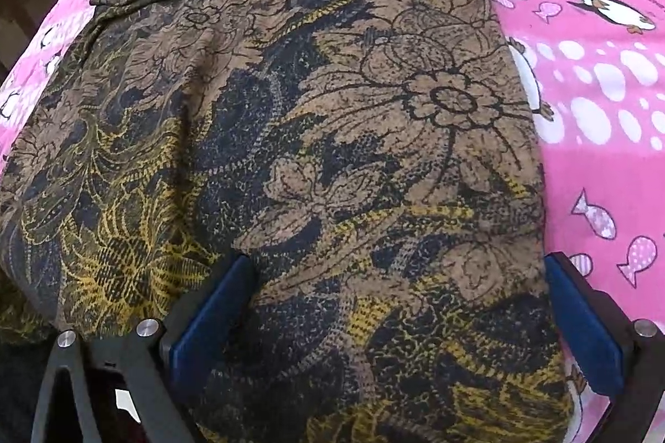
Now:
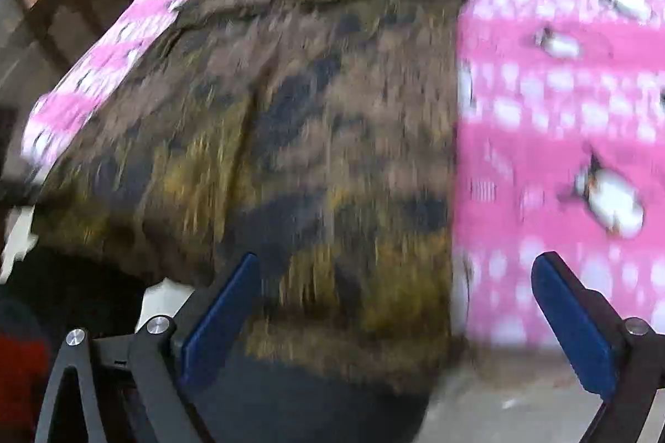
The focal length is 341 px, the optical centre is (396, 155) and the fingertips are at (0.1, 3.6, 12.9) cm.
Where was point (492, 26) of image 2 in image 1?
out of view
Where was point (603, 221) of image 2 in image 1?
out of view
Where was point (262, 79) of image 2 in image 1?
[196, 81]
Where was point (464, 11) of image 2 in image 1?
out of view
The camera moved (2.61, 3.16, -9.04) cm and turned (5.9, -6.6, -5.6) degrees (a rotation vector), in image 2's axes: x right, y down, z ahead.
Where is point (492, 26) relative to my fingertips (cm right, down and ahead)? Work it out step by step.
Same point in image 1: out of view, so can't triangulate
Estimated depth ≈ 26.9 cm
Right of the camera ≈ 8.2 cm
Down from the camera ≈ -11.1 cm
Offset = (right, down, depth) − fingertips = (8.2, -11.1, 26.9) − (0.1, 3.6, 12.9) = (8.1, -14.7, 14.0) cm
If I closed now, would that point be between the fingertips? no
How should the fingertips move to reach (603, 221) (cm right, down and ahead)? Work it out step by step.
Same point in image 1: out of view, so can't triangulate
Estimated depth ≈ 15.3 cm
Right of the camera ≈ 10.9 cm
Down from the camera ≈ 3.5 cm
Offset = (right, down, depth) − fingertips = (10.9, 3.5, 15.3) − (0.1, 3.6, 12.9) = (10.8, -0.1, 2.4) cm
If I closed now, would that point be between the fingertips? no
